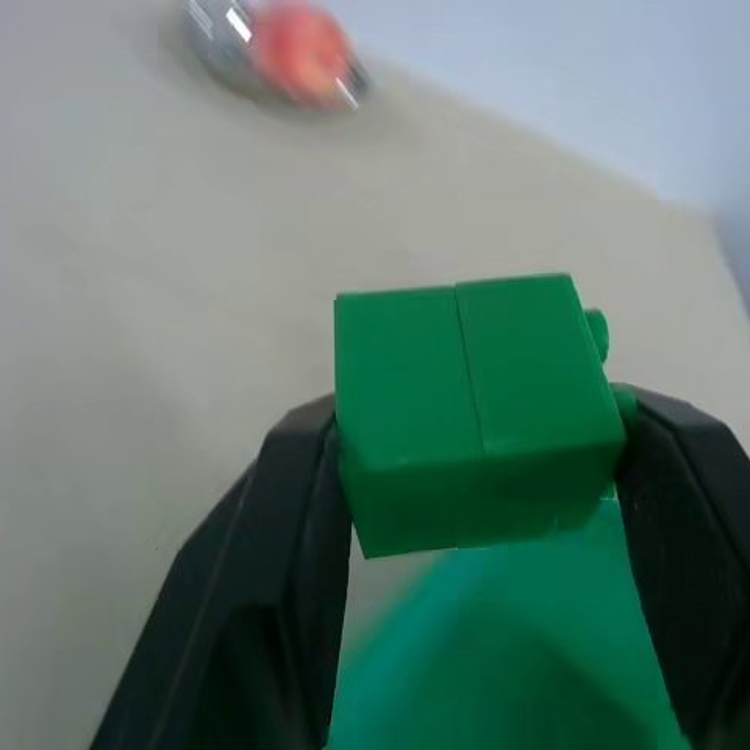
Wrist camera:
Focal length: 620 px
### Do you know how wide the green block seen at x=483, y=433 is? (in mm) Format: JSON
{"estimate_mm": 38}

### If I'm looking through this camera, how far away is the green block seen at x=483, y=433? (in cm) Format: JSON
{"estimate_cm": 8.4}

